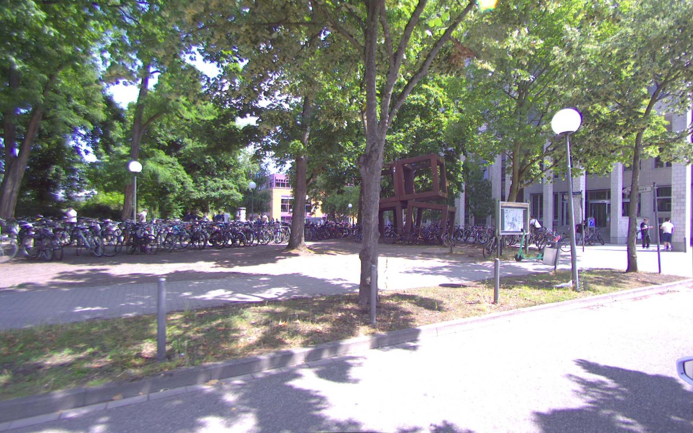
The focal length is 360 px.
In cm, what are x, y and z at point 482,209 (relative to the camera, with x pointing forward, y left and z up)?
(3655, -1368, 98)

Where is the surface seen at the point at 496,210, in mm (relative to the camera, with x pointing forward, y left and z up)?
(13681, -5669, 331)

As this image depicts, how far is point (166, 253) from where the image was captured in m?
11.6

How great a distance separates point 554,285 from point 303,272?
5.69m

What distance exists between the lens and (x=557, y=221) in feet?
121

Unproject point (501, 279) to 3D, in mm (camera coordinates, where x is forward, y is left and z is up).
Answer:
(8450, -3613, -1378)

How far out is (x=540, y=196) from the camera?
1283 inches

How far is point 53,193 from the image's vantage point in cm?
2772

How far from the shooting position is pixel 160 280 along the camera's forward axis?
7345mm

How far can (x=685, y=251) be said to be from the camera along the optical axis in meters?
18.4

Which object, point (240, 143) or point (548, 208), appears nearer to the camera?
point (240, 143)

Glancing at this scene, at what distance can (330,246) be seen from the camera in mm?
15567

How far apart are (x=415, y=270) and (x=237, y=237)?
9433 mm

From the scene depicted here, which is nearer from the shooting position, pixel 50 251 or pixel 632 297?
pixel 632 297

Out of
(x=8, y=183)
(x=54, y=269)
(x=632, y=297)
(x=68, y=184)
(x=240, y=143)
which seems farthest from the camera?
(x=68, y=184)

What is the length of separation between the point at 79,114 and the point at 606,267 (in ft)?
83.2

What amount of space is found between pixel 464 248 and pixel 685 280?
23.3ft

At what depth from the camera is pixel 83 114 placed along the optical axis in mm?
23174

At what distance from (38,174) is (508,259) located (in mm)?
33435

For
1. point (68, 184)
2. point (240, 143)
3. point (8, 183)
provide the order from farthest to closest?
1. point (68, 184)
2. point (8, 183)
3. point (240, 143)

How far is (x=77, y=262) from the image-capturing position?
9184mm

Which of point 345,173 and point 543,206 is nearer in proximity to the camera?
point 345,173

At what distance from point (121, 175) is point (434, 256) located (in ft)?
86.6
